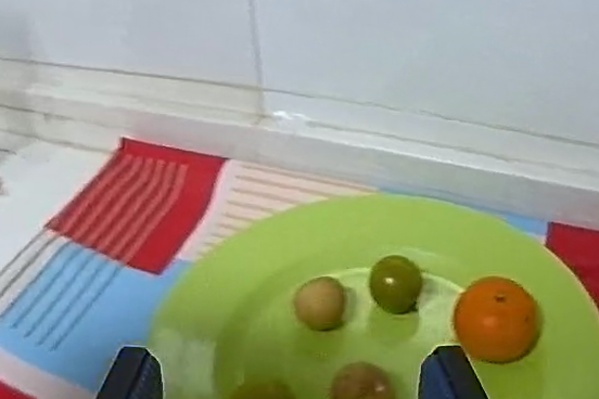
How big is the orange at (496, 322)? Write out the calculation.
Real size ≈ 3.9 cm
Edges: (488, 361), (505, 279)
Size in pixels = √((505 - 488)² + (361 - 279)²) = 84 px
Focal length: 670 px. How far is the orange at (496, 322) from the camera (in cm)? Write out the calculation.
Distance = focal length · real size / size in pixels = 670 · 3.9 / 84 = 31.1 cm
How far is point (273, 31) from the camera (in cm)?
38.9
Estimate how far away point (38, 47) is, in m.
0.478
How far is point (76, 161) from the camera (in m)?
0.482
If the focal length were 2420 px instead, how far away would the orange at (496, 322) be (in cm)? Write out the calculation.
Distance = focal length · real size / size in pixels = 2420 · 3.9 / 84 = 112.4 cm
